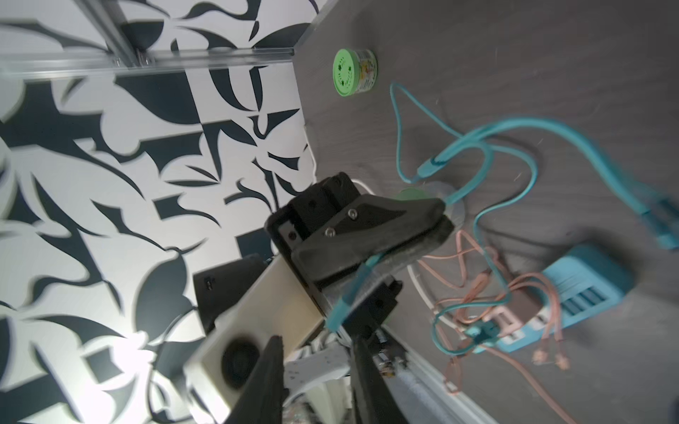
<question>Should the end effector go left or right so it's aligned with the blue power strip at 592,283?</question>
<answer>Right.</answer>
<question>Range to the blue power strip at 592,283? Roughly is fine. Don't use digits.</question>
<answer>Twenty-two centimetres.</answer>
